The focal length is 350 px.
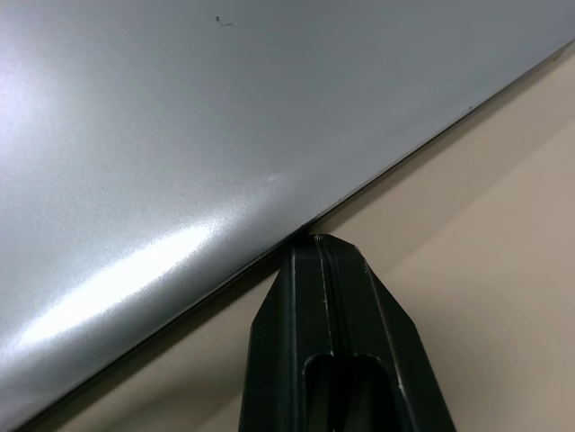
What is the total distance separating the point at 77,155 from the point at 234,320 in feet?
0.180

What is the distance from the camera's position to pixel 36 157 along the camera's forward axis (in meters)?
0.080

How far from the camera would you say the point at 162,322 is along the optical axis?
0.255 feet

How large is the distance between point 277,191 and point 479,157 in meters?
0.078

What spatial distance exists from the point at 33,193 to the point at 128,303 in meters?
0.033

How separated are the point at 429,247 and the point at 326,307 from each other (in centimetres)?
5.6

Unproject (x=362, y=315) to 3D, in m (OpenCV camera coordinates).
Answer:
(0.014, 0.018, 0.065)

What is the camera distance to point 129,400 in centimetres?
8.5

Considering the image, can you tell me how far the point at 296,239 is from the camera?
87 mm

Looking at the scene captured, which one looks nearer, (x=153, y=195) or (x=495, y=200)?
(x=153, y=195)

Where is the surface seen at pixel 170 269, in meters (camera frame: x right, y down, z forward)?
(-0.025, 0.011, 0.076)

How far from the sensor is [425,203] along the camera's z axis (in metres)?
0.112

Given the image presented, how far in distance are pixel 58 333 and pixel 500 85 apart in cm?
13.4

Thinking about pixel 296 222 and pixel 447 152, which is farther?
pixel 447 152

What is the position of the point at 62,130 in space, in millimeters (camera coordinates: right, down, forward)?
(-53, -20, 83)

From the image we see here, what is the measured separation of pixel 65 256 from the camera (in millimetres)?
74

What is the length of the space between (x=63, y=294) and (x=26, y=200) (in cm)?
2.3

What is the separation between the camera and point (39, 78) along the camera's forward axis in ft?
0.282

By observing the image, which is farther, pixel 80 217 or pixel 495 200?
pixel 495 200

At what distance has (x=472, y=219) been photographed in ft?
0.368

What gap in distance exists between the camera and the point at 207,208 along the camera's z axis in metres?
0.081
